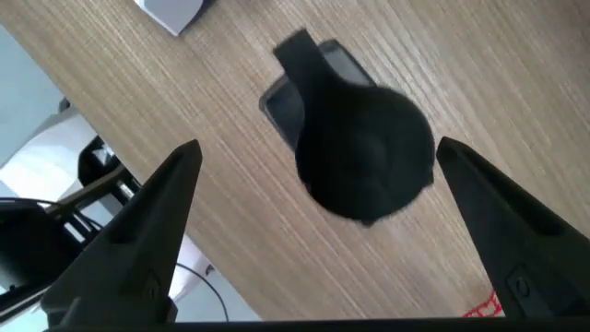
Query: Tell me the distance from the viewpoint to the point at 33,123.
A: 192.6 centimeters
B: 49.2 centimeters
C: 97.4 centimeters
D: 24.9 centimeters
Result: C
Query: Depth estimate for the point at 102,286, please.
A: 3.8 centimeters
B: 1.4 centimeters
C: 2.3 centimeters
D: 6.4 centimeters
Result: D
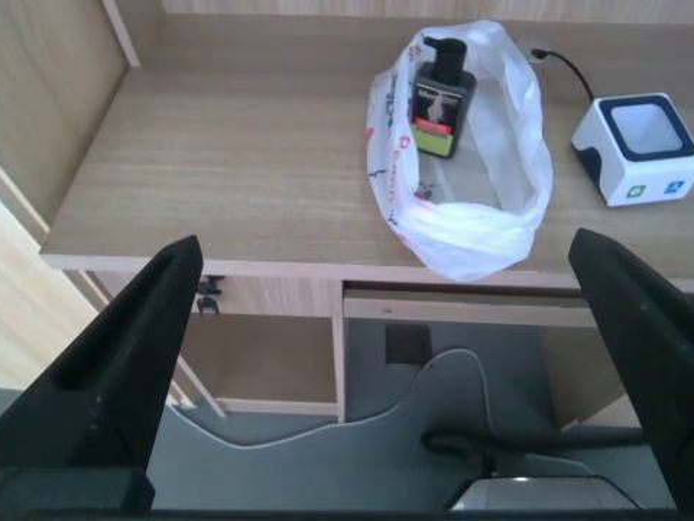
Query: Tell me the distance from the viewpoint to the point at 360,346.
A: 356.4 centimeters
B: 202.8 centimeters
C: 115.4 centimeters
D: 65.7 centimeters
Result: C
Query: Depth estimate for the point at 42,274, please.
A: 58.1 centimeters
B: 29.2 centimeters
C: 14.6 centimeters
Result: A
